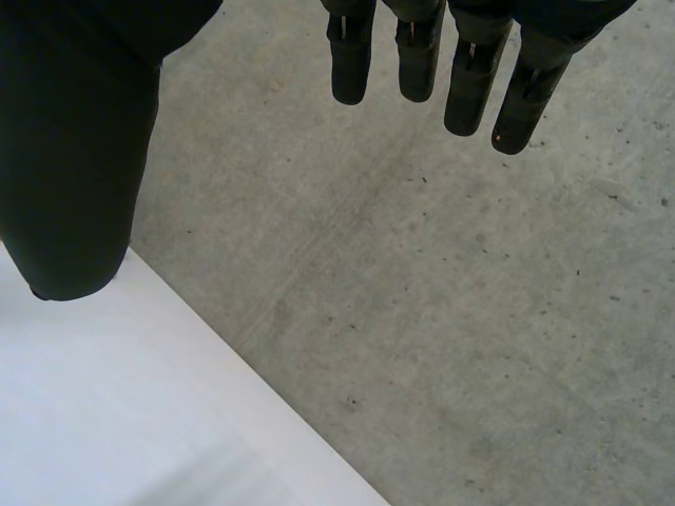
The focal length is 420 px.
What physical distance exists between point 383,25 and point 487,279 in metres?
0.47

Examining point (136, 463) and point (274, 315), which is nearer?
point (136, 463)

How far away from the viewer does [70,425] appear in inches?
14.03

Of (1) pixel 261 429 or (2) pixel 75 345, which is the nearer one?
(2) pixel 75 345

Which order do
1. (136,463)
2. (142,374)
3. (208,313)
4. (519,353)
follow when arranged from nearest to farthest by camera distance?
(136,463), (142,374), (519,353), (208,313)

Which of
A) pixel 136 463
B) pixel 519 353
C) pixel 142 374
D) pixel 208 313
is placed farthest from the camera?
pixel 208 313

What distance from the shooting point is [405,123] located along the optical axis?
69.2 centimetres

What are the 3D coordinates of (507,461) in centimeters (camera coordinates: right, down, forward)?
(25.1, 30.5, 59.4)

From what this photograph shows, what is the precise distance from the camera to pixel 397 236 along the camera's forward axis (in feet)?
2.21

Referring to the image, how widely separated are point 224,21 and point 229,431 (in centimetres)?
74.0

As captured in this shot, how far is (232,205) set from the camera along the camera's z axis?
2.478 feet

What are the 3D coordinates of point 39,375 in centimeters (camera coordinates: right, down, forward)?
(-27.2, 11.7, 38.1)

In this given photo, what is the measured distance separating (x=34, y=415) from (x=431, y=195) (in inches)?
22.30

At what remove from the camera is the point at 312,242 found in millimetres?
708

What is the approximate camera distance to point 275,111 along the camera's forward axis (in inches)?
29.75

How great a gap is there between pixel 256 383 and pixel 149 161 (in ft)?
1.57

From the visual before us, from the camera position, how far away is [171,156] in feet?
2.63

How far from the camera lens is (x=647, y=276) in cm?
57.7

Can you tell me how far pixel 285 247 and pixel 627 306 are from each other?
523 millimetres

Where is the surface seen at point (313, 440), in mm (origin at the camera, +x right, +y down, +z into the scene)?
(-31, 293, 636)

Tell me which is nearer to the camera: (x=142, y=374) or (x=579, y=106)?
(x=142, y=374)

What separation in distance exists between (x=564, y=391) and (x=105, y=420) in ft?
1.90

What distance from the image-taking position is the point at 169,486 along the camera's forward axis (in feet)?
1.22
